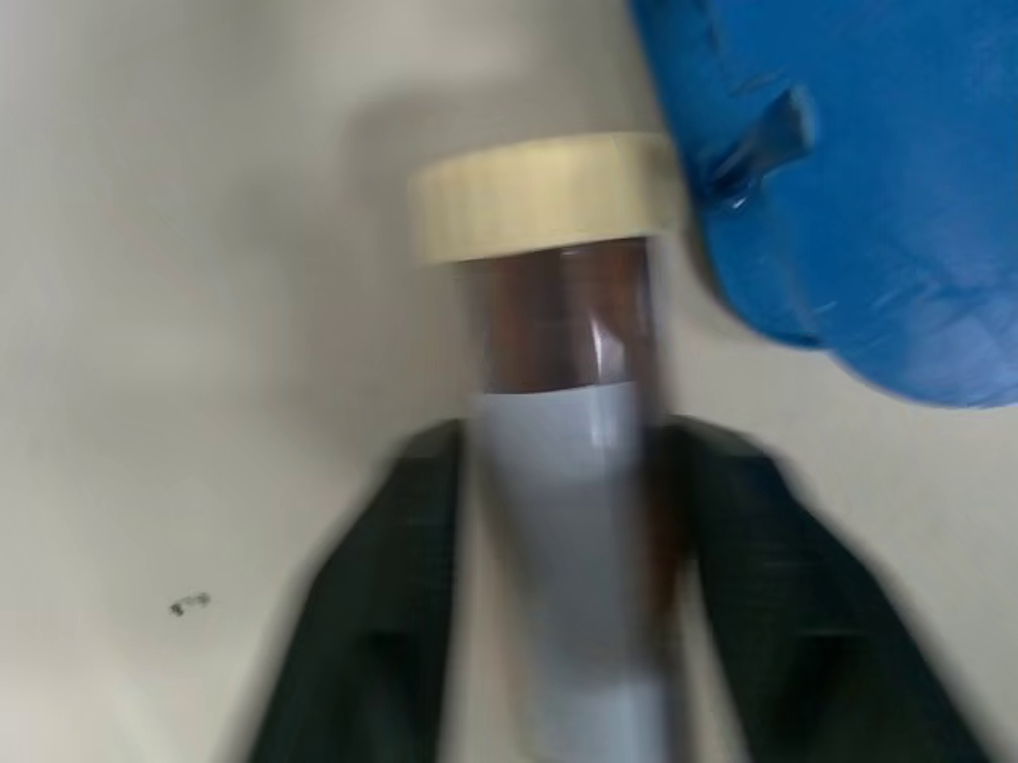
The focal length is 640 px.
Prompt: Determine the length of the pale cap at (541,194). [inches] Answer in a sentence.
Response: The real-world length of the pale cap at (541,194) comes to approximately 1.4 inches.

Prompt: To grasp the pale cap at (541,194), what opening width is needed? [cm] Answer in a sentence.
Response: The span of the pale cap at (541,194) from edge to edge is 1.3 centimeters.

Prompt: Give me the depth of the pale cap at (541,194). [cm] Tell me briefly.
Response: The pale cap at (541,194) sits 7.6 centimeters from the camera.

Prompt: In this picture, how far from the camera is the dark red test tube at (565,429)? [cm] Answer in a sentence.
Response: The camera sees the dark red test tube at (565,429) at a depth of 8.4 centimeters.

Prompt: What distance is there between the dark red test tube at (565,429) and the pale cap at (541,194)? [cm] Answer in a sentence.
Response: The straight-line distance between the dark red test tube at (565,429) and the pale cap at (541,194) is 3.0 centimeters.

